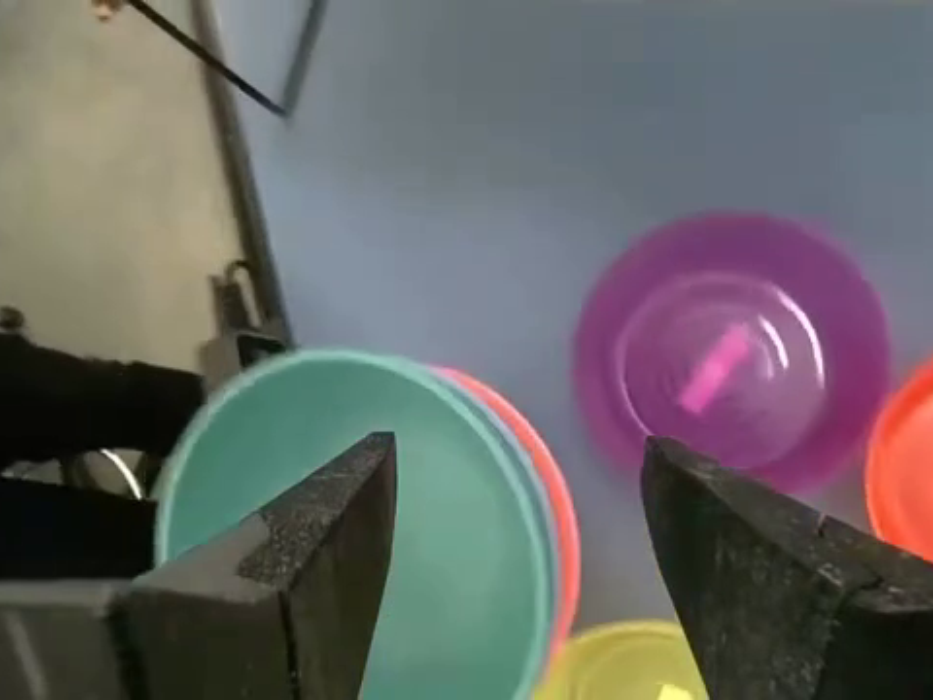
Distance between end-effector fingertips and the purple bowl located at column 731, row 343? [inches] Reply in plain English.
The purple bowl located at column 731, row 343 lies roughly 8.7 in from the fingertips.
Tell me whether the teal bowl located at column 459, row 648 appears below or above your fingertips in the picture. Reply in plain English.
The teal bowl located at column 459, row 648 appears below the fingertips in the picture.
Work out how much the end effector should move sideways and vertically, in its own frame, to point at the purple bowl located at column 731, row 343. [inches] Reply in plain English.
In the gripper's own frame, pointing the fingers straight at the purple bowl located at column 731, row 343 calls for a shift of 4.6 in right and 1.7 in down.
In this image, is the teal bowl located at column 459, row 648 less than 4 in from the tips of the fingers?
No.
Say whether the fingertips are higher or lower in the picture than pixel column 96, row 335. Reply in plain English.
In the picture, the fingertips appear lower than pixel column 96, row 335.
